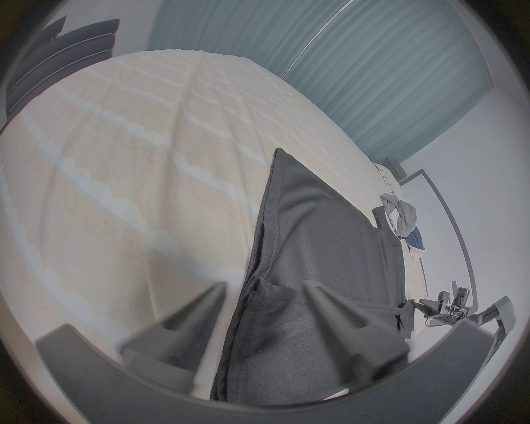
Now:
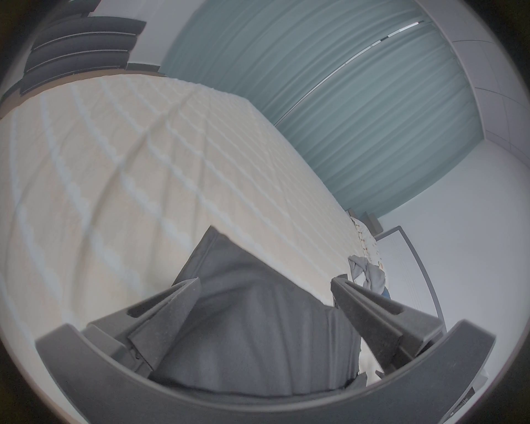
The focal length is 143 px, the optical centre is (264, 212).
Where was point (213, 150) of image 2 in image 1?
[248, 98]
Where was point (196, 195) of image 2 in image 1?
[253, 129]
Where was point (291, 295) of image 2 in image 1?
[349, 211]
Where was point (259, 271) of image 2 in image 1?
[322, 187]
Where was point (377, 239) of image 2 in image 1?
[401, 184]
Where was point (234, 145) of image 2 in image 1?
[261, 94]
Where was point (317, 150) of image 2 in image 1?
[329, 98]
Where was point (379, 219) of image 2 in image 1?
[401, 164]
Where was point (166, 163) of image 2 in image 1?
[218, 105]
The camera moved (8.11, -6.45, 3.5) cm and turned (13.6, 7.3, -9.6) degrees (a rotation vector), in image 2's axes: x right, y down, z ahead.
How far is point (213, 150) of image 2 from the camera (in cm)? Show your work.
Match in image 1: (248, 98)
Lens distortion: too large to triangulate
Estimated depth ~ 31.1 cm
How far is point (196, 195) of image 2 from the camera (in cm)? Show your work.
Match in image 1: (253, 129)
Lens distortion: too large to triangulate
Estimated depth ~ 21.7 cm
